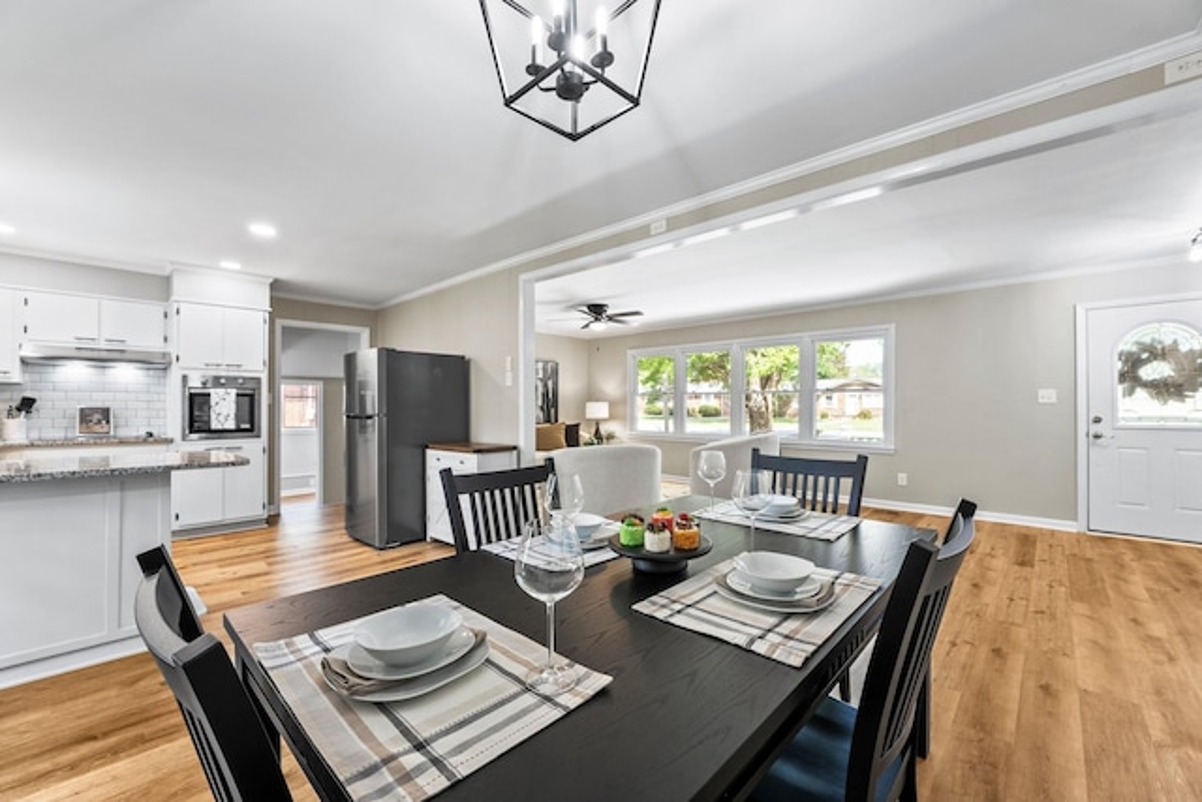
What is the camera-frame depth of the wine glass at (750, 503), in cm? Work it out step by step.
Edges: (761, 469), (751, 547)
Real span parallel to the image plane ≈ 26.0 cm
Apparent span = sqrt((761 - 751)^2 + (547 - 469)^2) = 79 px
Focal length ≈ 520 px
Distance from the camera = focal length * real span / apparent span = 520 * 26.0 / 79 = 171.1 cm
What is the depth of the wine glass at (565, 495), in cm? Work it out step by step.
Edges: (571, 474), (571, 523)
Real span parallel to the image plane ≈ 15.5 cm
Apparent span = 523 - 474 = 49 px
Distance from the camera = focal length * real span / apparent span = 520 * 15.5 / 49 = 164.5 cm
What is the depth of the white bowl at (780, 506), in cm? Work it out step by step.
Edges: (761, 509), (802, 509)
Real span parallel to the image plane ≈ 14.9 cm
Apparent span = 802 - 761 = 41 px
Distance from the camera = focal length * real span / apparent span = 520 * 14.9 / 41 = 189.0 cm
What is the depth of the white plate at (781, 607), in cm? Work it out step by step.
Edges: (715, 587), (834, 596)
Real span parallel to the image plane ≈ 25.5 cm
Apparent span = sqrt((834 - 715)^2 + (596 - 587)^2) = 119 px
Distance from the camera = focal length * real span / apparent span = 520 * 25.5 / 119 = 111.4 cm
